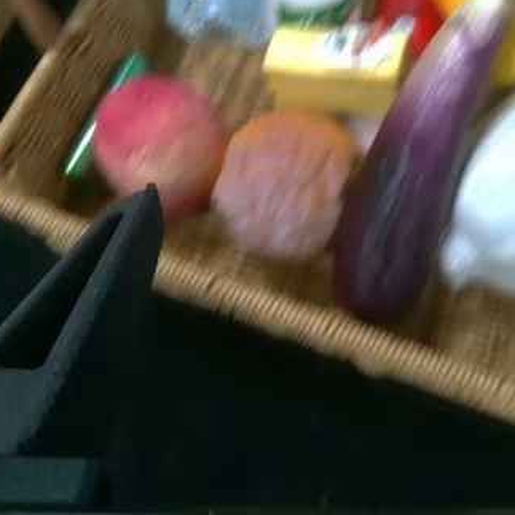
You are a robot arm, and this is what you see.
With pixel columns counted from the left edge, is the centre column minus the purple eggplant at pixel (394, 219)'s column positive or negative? negative
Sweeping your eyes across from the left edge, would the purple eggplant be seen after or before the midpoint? after
